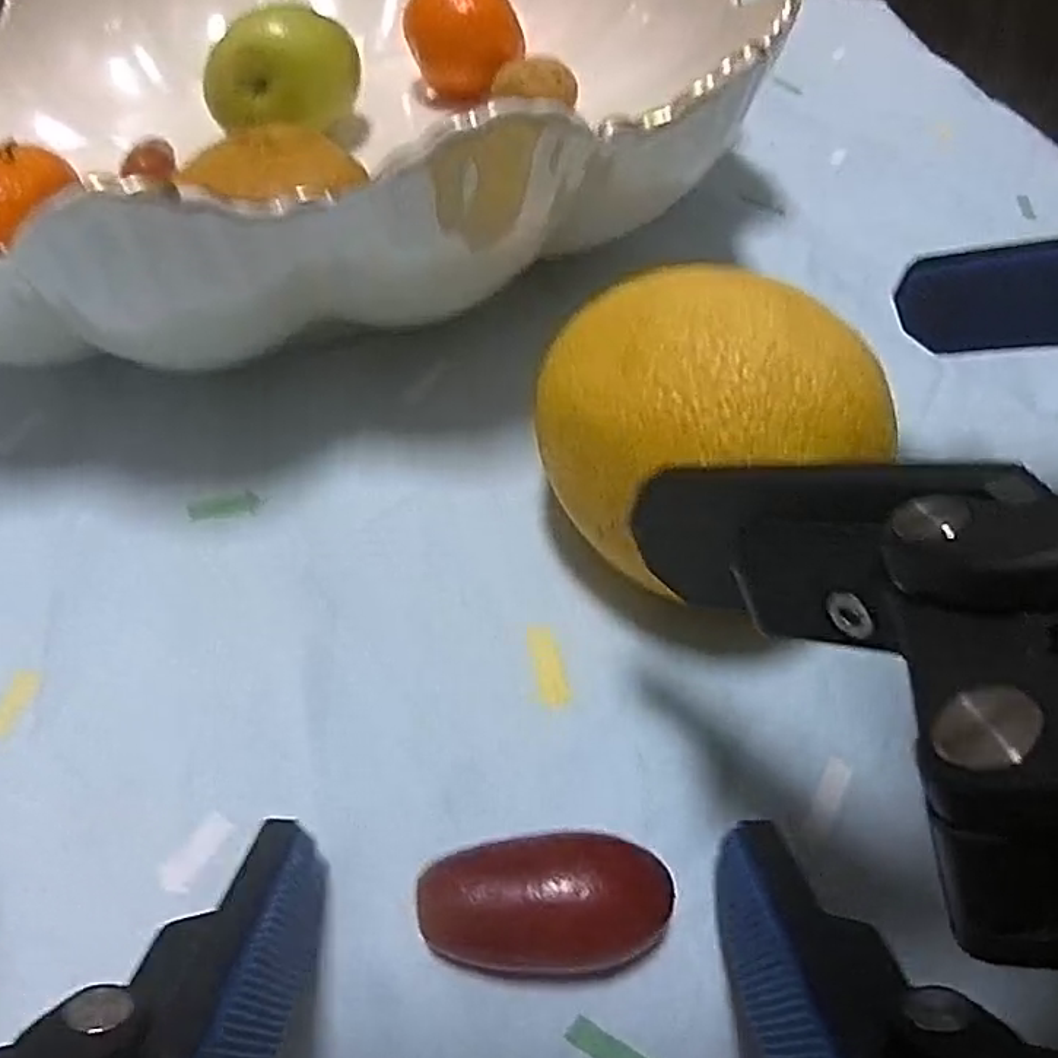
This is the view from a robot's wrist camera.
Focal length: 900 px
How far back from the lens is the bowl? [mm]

150 millimeters

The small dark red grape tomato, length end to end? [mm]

34 millimeters

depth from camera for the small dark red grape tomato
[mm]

109 millimeters

